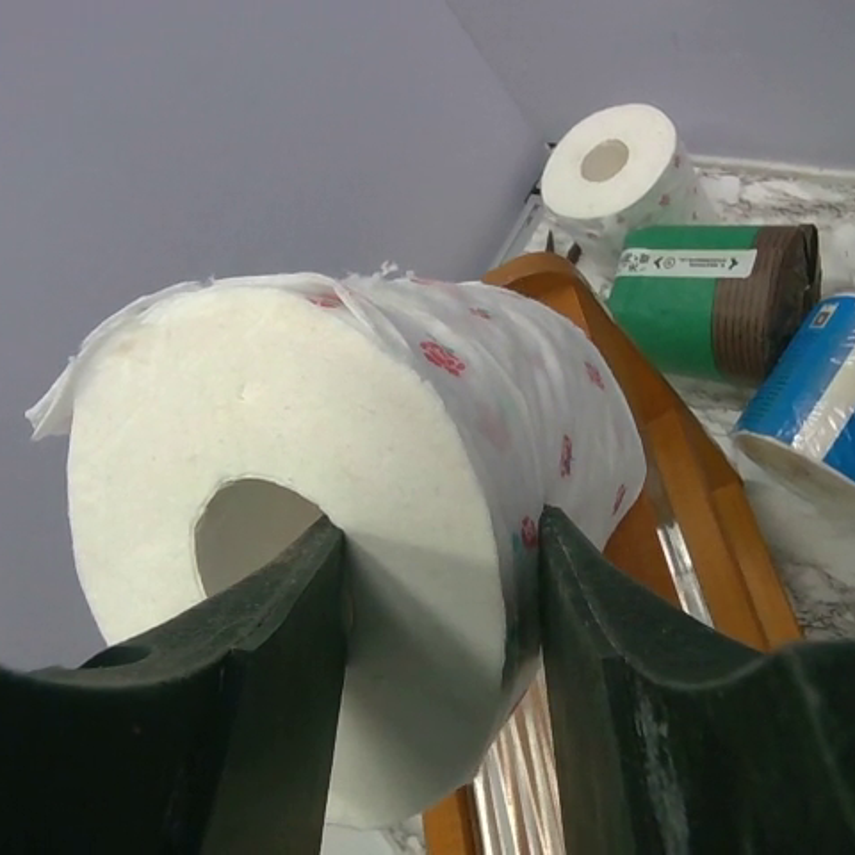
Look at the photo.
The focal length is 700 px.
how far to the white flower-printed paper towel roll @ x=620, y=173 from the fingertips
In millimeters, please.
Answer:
444 millimeters
